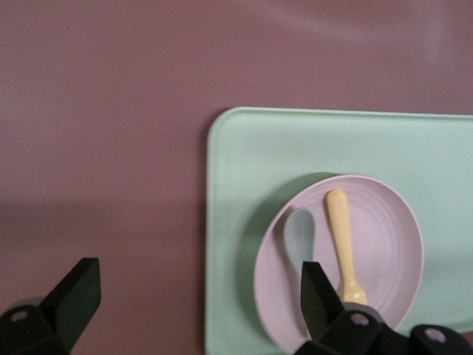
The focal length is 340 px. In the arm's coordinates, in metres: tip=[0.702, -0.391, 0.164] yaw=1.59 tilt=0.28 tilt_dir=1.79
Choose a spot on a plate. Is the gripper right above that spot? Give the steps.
Plate: pixel (387, 235)
Spot straight below the gripper: (165, 213)
Offset right in the picture ≈ 0.240 m
Offset up in the picture ≈ -0.041 m
Picture right, in the arm's axes = (cos(yaw), sin(yaw)) = (cos(1.59), sin(1.59)) = (-0.019, 1.000)
Picture up, in the arm's axes = (-sin(yaw), cos(yaw)) = (-1.000, -0.019)
Move = offset right × picture right + offset up × picture up = 0.240 × (-0.019, 1.000) + (-0.041) × (-1.000, -0.019) = (0.036, 0.241) m
Target = tip + move = (0.702, -0.391) + (0.036, 0.241) = (0.738, -0.150) m
Length of the move = √(0.036² + 0.241²) = 0.244 m
Lined up (within 0.02 m)? 0.244 ≥ 0.02, so no
